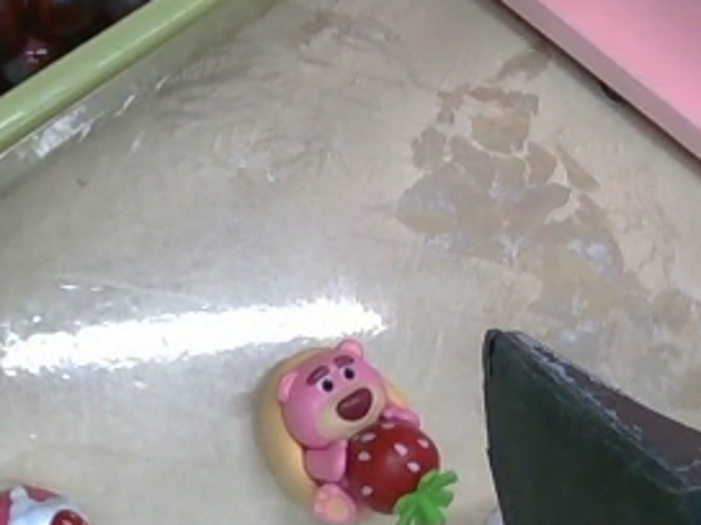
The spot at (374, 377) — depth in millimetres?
Roughly 357mm.
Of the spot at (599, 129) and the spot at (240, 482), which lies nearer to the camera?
The spot at (240, 482).
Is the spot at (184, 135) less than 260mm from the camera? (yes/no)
No.
